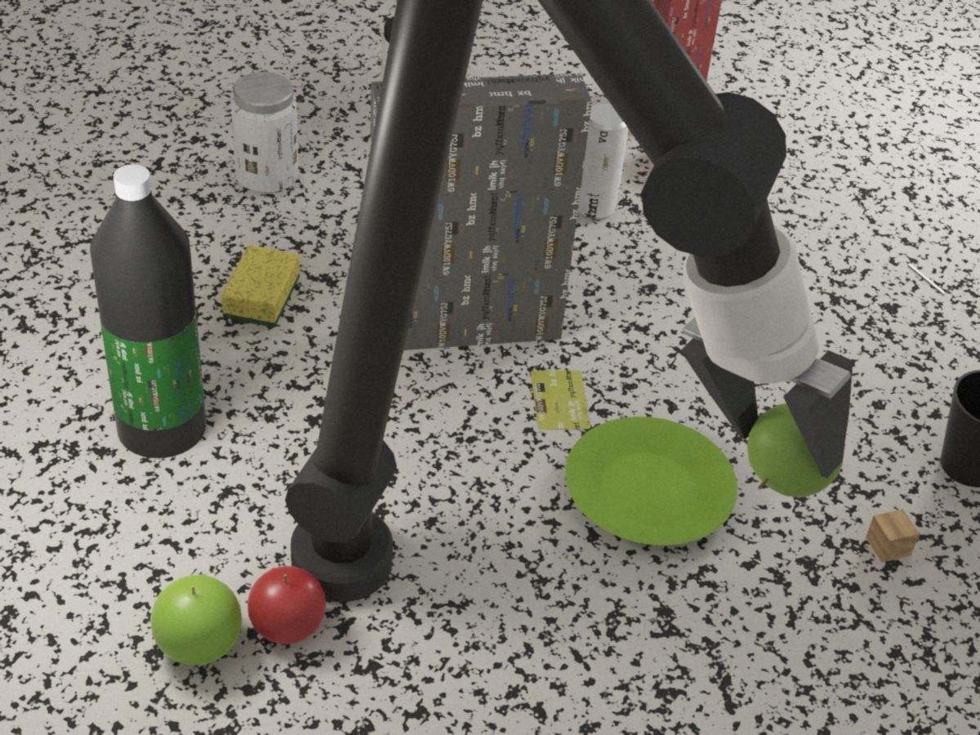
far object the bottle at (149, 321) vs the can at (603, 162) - The can
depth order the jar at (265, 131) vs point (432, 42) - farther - The jar at (265, 131)
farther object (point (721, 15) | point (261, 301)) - Point (721, 15)
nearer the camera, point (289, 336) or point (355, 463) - Point (355, 463)
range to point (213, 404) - 1.56 m
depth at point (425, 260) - 1.55 m
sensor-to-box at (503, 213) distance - 1.53 m
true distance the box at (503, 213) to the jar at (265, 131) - 0.37 m
